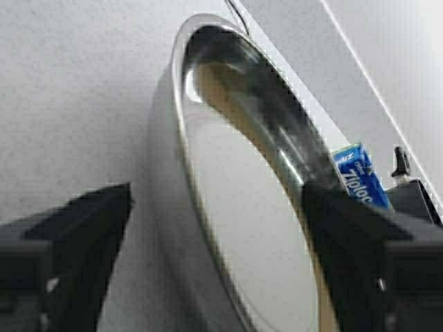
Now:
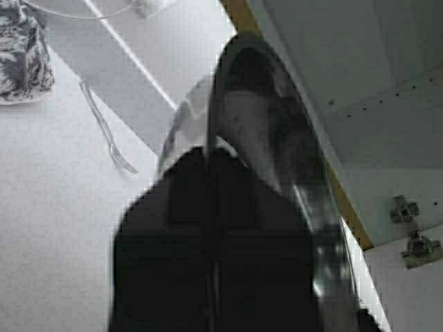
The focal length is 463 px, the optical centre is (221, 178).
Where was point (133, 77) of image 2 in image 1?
out of view
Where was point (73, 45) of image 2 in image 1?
out of view
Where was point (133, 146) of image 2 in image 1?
[285, 64]
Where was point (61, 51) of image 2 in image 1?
out of view
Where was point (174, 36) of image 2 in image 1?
out of view
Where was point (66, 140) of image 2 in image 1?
hidden
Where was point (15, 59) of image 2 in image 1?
out of view
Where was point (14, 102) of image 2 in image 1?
out of view
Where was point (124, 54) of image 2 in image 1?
out of view
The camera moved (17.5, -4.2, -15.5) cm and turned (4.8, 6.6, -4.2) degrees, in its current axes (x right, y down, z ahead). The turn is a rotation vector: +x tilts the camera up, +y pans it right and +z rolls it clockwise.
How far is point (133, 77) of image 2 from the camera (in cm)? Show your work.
Match in image 1: out of view, so can't triangulate
Estimated depth ≈ 78.6 cm
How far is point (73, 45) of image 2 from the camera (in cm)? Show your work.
Match in image 1: out of view, so can't triangulate
Estimated depth ≈ 72.7 cm
